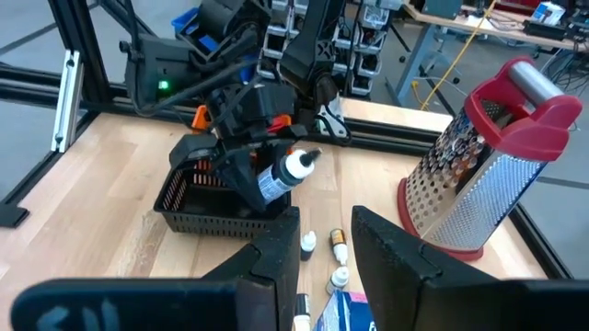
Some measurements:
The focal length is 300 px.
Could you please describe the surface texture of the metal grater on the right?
Its metal sides are covered in rows of holes and small raised bumps.
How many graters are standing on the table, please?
Just one.
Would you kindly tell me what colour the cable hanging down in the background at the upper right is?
The cable is yellow.
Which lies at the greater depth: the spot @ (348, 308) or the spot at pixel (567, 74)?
the spot at pixel (567, 74)
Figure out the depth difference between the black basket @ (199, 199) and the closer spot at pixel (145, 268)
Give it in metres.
0.082 m
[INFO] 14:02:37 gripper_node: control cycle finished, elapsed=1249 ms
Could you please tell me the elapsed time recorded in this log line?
1249 ms
